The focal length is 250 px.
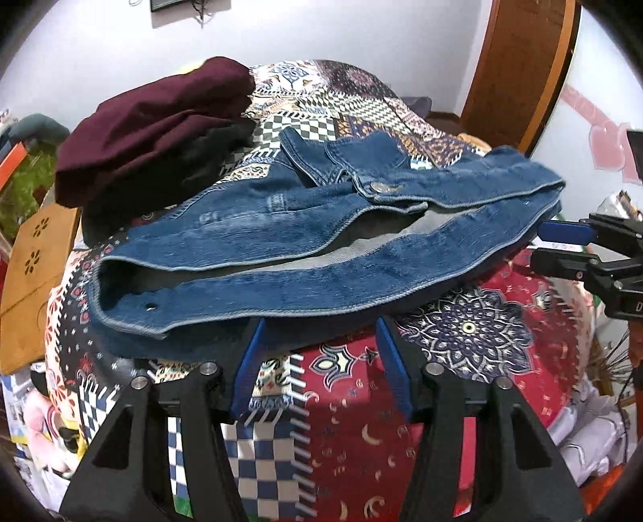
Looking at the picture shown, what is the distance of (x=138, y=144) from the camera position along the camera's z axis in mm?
190

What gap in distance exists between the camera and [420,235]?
157 millimetres

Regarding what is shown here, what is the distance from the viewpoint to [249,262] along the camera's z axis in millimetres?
149

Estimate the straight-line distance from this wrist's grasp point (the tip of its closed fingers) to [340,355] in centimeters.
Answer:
4.2

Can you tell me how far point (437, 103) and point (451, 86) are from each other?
23.3cm

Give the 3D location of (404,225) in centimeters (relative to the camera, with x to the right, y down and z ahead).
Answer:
(5.7, -2.4, 16.5)

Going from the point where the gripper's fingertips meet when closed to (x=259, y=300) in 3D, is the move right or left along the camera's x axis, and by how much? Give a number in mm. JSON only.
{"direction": "left", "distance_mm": 33}

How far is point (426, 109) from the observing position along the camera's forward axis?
1.32 meters

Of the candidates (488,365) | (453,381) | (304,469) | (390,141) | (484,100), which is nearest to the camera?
(453,381)

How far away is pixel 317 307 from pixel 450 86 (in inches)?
91.52

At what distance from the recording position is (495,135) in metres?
1.43

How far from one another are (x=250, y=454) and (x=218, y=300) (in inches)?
4.02

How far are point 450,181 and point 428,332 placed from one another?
124 mm

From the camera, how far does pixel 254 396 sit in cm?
14.9

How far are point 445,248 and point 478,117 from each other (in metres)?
2.19

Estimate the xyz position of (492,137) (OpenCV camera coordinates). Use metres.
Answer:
(1.390, -0.992, 1.474)

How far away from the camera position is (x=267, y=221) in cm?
16.7

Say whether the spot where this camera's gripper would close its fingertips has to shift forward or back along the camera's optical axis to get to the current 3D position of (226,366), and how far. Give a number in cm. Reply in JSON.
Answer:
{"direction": "back", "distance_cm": 5.2}

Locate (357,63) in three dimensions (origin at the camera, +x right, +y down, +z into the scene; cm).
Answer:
(23.0, -125.4, 120.5)

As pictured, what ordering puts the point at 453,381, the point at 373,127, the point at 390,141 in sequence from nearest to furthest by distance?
the point at 453,381 < the point at 390,141 < the point at 373,127

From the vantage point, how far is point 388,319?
10.9 cm

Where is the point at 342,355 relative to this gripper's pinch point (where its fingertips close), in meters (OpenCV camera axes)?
(0.014, 0.030, 0.027)

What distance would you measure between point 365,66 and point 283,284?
1713 millimetres

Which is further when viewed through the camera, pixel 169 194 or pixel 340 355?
pixel 169 194

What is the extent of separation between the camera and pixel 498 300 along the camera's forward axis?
0.540 feet

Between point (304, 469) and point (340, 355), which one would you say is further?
point (340, 355)

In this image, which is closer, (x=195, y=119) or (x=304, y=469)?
(x=304, y=469)
